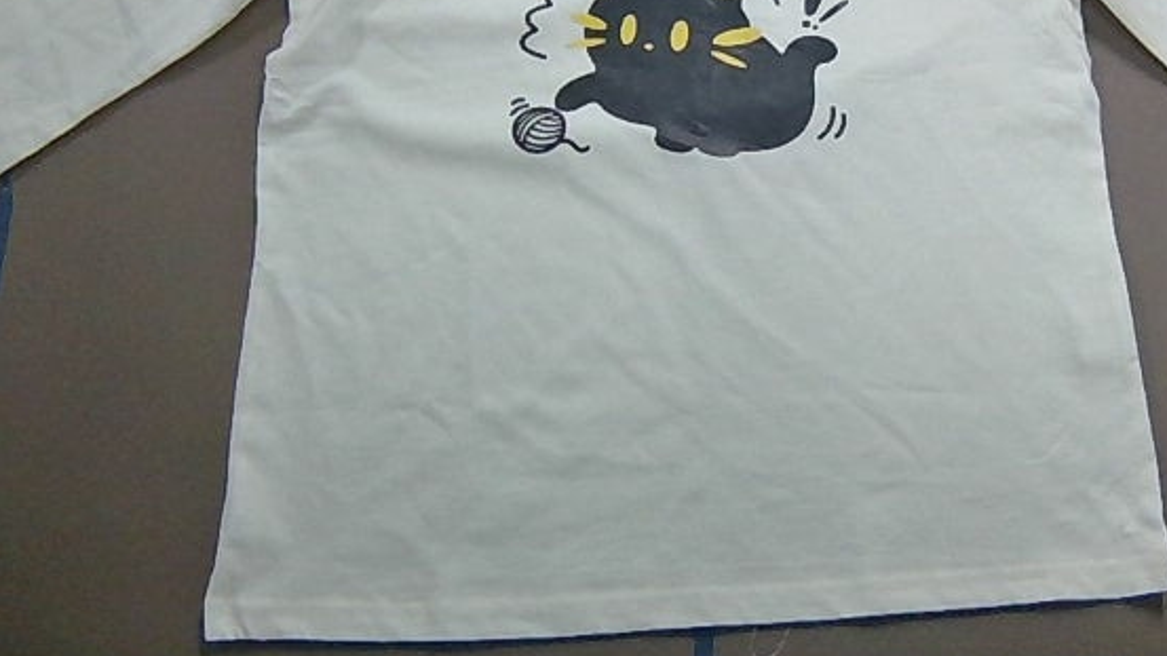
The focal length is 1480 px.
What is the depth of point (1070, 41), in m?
0.886
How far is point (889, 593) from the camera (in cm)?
76.6
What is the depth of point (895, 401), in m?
0.810
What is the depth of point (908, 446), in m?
0.797
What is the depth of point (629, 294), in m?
0.826
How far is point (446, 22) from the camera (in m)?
0.884
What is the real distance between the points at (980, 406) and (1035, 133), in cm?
16.3
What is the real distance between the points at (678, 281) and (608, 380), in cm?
6.7
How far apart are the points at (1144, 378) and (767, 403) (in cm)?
20.9
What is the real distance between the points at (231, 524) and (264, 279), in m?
0.134
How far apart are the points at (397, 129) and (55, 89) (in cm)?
20.4
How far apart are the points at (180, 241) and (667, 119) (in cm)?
28.5
